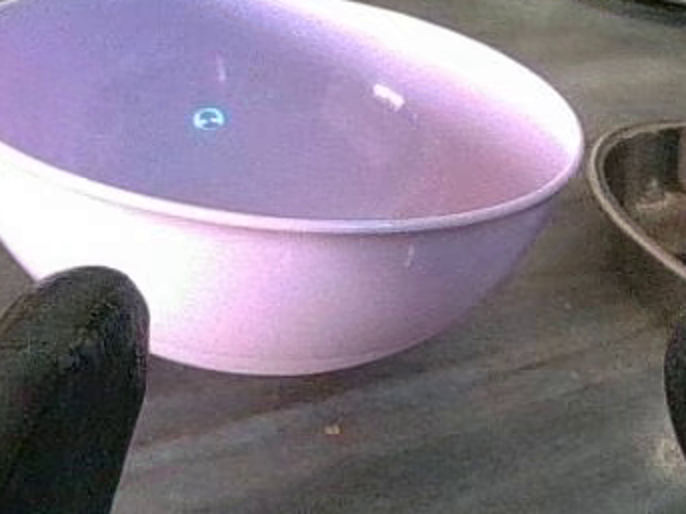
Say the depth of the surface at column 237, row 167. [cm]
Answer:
Around 24 centimeters.
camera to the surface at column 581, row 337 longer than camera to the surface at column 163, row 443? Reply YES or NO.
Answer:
YES
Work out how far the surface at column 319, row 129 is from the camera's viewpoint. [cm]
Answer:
About 25 centimeters.
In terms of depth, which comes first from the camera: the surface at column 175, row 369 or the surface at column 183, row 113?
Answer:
It looks like the surface at column 175, row 369 is nearer.
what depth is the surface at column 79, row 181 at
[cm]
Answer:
The surface at column 79, row 181 sits about 14 centimeters away.
